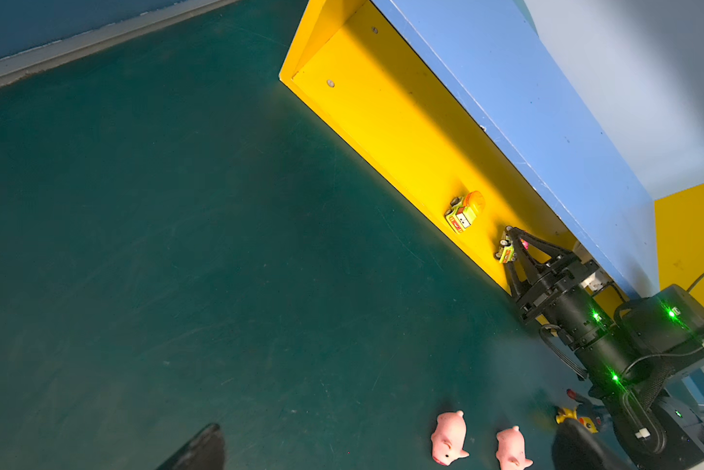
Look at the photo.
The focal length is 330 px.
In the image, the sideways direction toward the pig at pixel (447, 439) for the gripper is right.
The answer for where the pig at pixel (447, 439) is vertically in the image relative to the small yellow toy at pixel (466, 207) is down.
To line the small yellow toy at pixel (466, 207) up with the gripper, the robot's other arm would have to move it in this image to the left.
